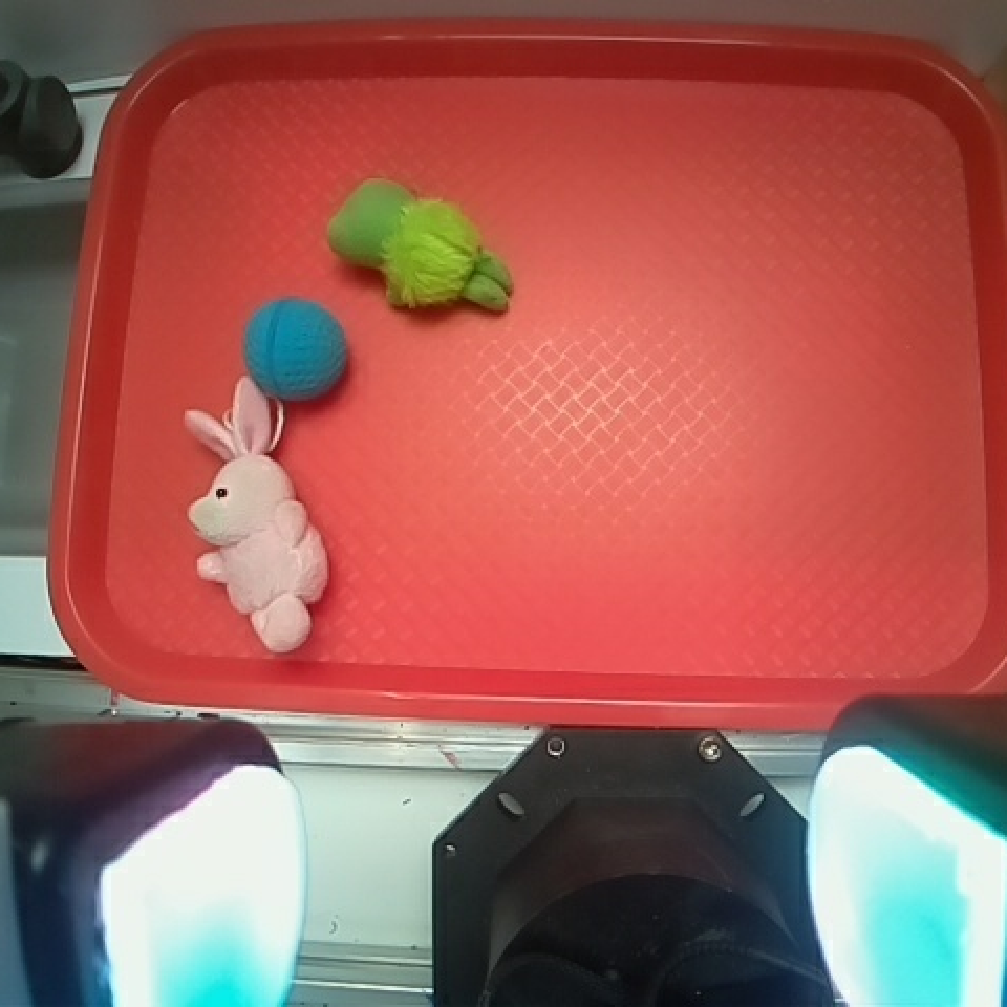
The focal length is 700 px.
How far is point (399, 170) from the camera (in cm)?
32.5
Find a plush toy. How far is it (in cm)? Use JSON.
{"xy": [424, 246], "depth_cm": 29.7}
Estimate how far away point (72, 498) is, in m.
0.300
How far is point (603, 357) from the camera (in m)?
0.315
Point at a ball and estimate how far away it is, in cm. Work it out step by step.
Pixel: (294, 349)
Opposite edges: (244, 350), (347, 350)
Size in the image = 347 - 244 = 103 px
Actual size ≈ 4.3 cm
Depth = focal length * actual size / size in the image = 700 * 4.3 / 103 = 29.2 cm
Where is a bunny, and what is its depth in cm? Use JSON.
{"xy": [256, 527], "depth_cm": 28.6}
